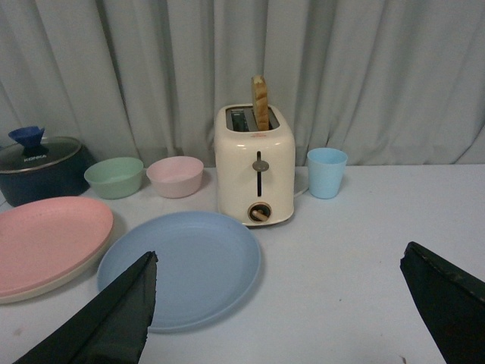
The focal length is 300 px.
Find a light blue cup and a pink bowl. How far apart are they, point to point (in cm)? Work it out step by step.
Light blue cup: pixel (322, 189), depth ≈ 59.1 cm
Pink bowl: pixel (180, 181), depth ≈ 59.3 cm
Difference in the image plane ≈ 27.8 cm
Depth difference = 59.3 − 59.1 = 0.2 cm
Straight-line distance = √(difference in the image plane² + depth difference²) = √(27.8² + 0.2²) = 27.8 cm
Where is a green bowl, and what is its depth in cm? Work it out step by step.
Position in the image: (118, 183)
Edges: (89, 184), (141, 171)
Span in the image = √((141 − 89)² + (184 − 171)²) = 54 px
True span ≈ 10.2 cm
Depth = focal length × true span ÷ span in the image = 300 × 10.2 ÷ 54 = 56.7 cm
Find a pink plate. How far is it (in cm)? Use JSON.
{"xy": [53, 238], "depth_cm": 50.9}
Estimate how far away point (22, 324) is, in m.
0.376
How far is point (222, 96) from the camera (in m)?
0.614
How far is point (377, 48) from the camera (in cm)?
56.8
